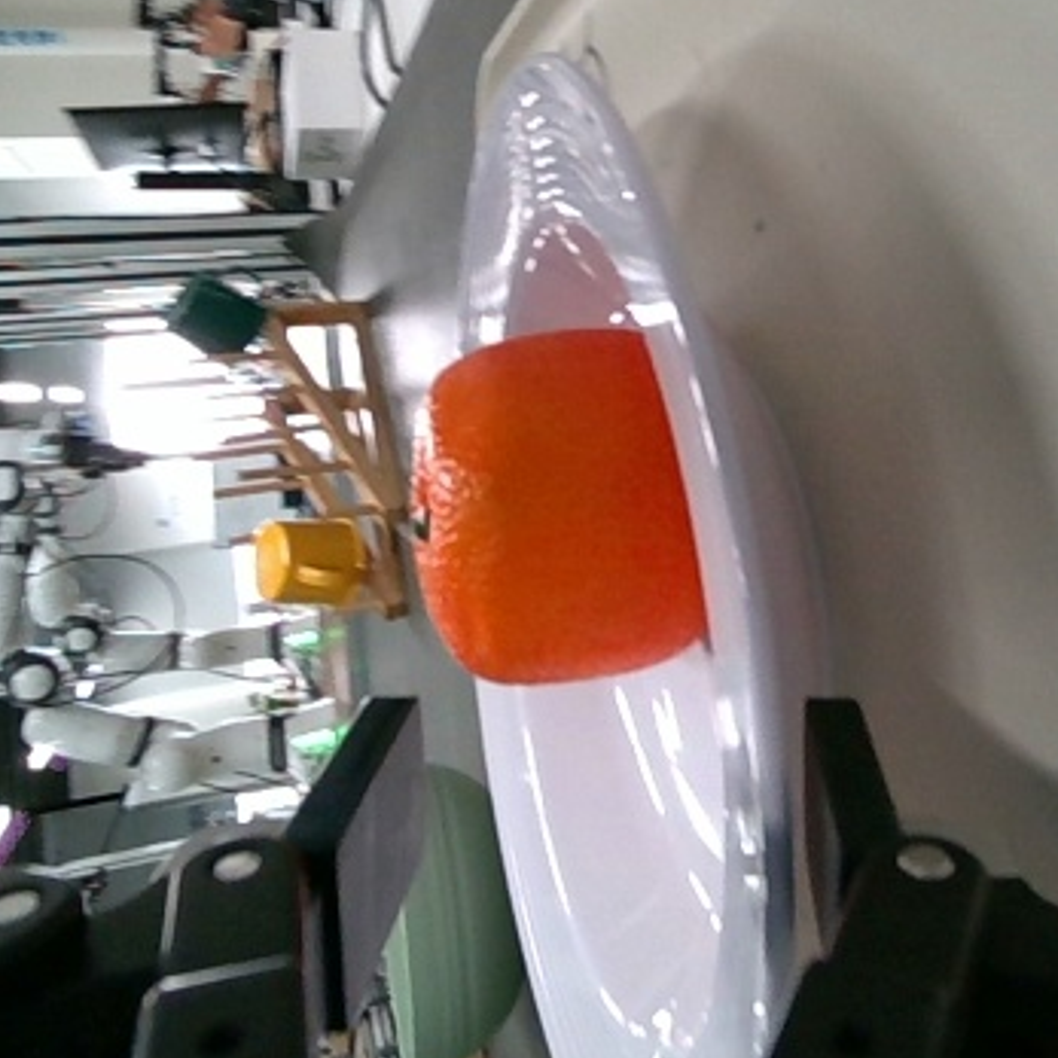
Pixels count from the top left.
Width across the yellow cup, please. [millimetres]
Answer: about 88mm
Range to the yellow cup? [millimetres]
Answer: about 942mm
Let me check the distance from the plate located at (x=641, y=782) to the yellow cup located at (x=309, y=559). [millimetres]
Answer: about 715mm
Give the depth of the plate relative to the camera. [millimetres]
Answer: about 285mm
